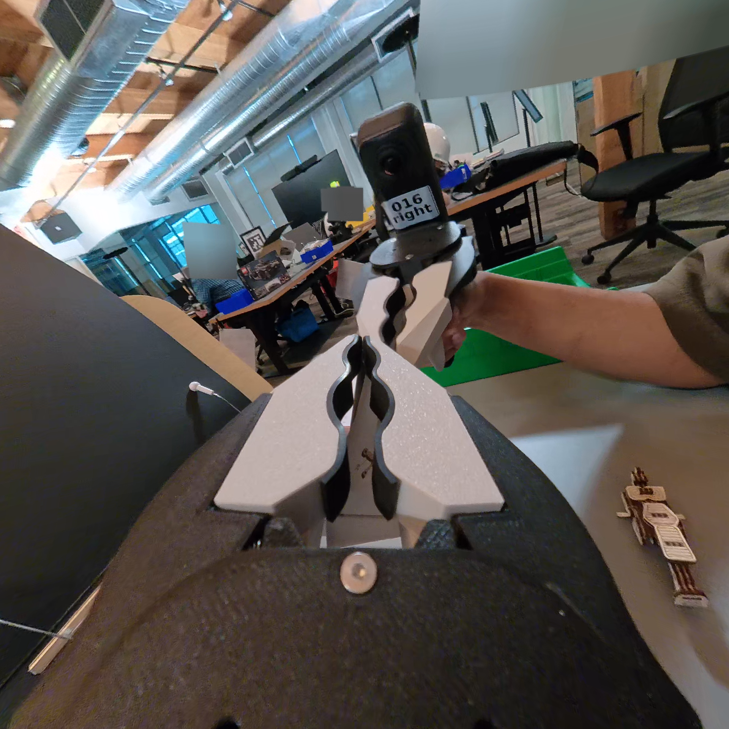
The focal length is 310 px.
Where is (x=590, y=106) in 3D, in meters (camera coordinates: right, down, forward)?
(2.152, -2.455, 2.906)

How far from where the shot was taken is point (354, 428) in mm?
396

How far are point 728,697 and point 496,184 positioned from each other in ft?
5.590

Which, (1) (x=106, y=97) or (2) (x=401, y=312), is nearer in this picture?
(2) (x=401, y=312)

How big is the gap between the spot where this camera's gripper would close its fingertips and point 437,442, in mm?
84

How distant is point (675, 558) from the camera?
0.660ft

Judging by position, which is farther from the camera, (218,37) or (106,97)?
(218,37)

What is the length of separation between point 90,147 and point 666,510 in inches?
270.38

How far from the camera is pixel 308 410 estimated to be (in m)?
0.089

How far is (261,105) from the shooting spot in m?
4.754

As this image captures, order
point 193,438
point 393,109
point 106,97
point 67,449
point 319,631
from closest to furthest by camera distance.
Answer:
point 319,631, point 393,109, point 67,449, point 193,438, point 106,97

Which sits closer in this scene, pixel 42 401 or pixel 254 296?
pixel 42 401

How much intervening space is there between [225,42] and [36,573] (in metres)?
6.201

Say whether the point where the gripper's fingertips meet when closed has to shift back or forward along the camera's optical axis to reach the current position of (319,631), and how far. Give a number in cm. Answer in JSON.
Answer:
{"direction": "back", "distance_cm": 10.9}

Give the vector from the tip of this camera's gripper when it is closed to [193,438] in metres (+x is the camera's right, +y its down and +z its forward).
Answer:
(-0.180, 0.092, 0.169)

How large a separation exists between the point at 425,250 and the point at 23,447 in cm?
35.3

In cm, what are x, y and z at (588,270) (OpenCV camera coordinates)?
(152.3, -64.1, 207.8)

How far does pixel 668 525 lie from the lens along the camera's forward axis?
218 millimetres

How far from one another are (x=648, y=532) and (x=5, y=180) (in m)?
5.442

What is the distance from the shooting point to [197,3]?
340.1cm

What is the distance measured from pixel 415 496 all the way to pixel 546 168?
172.0 cm

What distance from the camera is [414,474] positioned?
0.232ft

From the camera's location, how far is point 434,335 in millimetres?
179

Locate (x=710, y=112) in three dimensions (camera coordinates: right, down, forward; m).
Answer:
(1.498, -1.091, 1.324)

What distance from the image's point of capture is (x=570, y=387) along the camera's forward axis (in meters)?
0.405

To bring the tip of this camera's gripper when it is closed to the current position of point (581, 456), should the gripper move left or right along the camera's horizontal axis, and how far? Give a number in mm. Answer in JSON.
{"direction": "right", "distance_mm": 231}

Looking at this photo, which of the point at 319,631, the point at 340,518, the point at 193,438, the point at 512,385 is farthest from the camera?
the point at 512,385
